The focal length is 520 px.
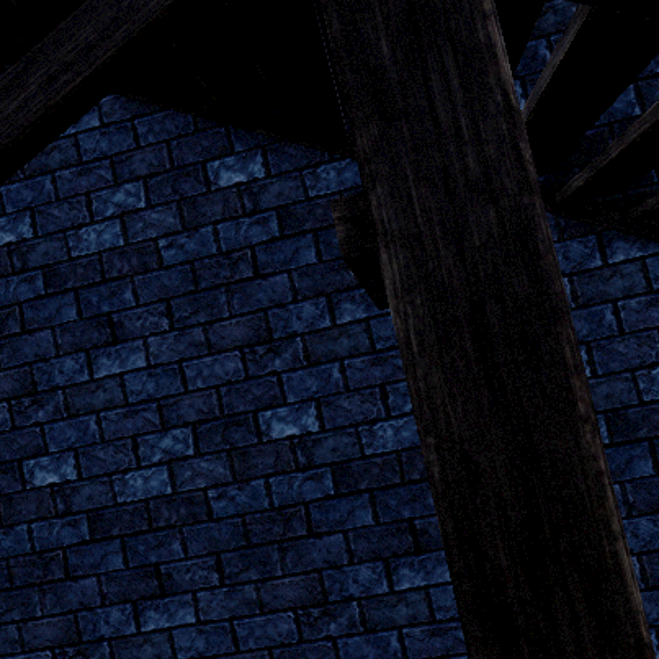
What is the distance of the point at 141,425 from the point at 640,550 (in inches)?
111

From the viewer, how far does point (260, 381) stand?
3.03 m

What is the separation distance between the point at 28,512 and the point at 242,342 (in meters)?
1.68

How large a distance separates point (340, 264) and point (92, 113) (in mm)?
1805

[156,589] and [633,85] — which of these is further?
[156,589]

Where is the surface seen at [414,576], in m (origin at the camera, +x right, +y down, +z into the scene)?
(0.47, 1.35, 2.90)

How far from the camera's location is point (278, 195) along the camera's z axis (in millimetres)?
3031

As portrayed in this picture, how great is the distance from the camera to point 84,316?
3180 mm

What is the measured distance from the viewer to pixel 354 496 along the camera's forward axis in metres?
2.95

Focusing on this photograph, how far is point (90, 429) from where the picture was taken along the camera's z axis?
316 centimetres

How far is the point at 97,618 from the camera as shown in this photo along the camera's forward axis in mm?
3136

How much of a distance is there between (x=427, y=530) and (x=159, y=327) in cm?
192

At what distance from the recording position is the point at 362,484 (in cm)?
294

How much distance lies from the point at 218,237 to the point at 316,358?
3.01 ft

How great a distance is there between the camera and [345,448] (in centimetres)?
296

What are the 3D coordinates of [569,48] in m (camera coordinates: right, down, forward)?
(0.69, -0.81, 1.48)

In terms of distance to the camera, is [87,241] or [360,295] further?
[87,241]

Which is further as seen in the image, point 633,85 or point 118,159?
point 118,159

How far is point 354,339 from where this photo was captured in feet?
9.71

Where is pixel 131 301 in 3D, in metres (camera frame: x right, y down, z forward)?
(-1.18, -0.17, 3.14)

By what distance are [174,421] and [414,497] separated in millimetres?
1448
